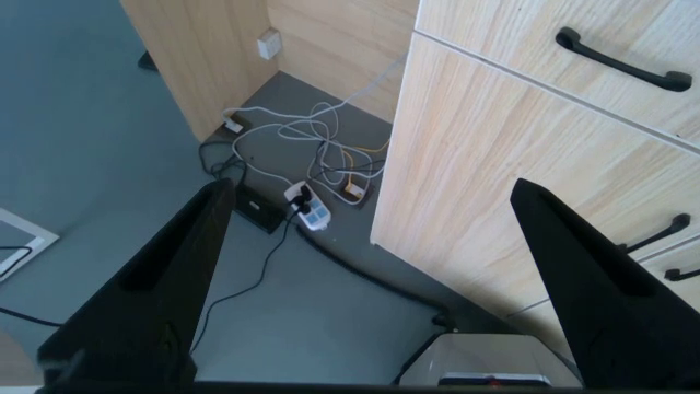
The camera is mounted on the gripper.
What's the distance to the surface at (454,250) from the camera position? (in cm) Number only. 83.7
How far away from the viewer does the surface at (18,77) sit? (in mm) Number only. 1332
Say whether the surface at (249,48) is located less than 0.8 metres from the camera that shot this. no
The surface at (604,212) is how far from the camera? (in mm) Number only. 525
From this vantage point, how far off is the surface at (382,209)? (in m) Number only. 0.868
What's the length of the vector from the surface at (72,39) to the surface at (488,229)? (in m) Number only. 1.687
